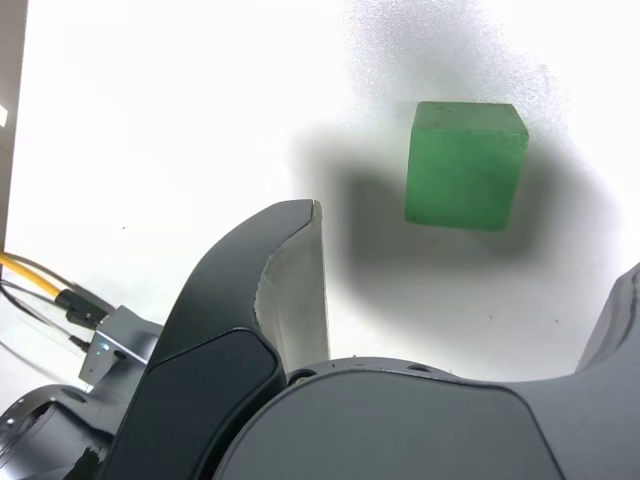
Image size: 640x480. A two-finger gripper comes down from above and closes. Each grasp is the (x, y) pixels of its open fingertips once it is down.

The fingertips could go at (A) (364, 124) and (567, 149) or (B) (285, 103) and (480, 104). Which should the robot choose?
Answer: A

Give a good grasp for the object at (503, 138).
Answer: [[387, 148], [534, 160]]

